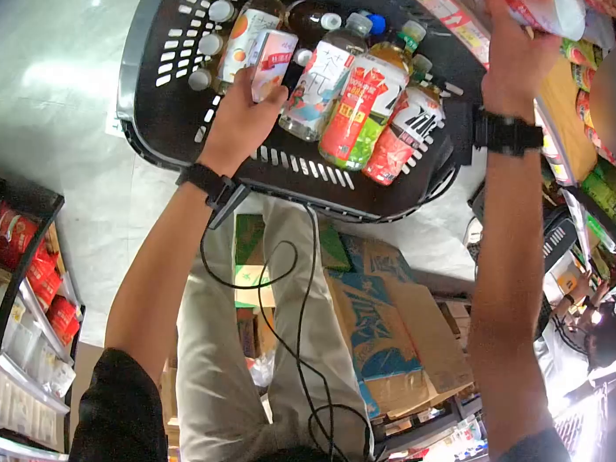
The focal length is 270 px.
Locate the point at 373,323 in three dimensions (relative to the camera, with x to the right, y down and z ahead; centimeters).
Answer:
(18.8, 26.4, 72.8)

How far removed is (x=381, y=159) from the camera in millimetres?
433

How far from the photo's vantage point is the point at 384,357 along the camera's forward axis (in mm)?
645

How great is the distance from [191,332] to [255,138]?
1.091 feet

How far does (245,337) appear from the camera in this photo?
100.3 cm

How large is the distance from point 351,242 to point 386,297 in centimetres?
25.0

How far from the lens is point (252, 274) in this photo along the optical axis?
786 mm

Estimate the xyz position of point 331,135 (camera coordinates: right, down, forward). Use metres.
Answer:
(0.033, -0.143, 0.384)

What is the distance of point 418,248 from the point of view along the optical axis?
1.20m

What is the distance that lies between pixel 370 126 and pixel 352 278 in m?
0.57

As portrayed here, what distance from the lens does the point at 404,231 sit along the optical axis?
112.2 cm

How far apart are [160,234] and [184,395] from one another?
29.3 centimetres

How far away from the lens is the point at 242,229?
2.698 ft

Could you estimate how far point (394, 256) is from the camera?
1.12 metres

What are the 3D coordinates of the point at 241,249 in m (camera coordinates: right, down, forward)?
(-0.198, 0.053, 0.792)

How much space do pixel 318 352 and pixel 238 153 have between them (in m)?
0.37

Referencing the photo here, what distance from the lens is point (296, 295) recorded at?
0.56m
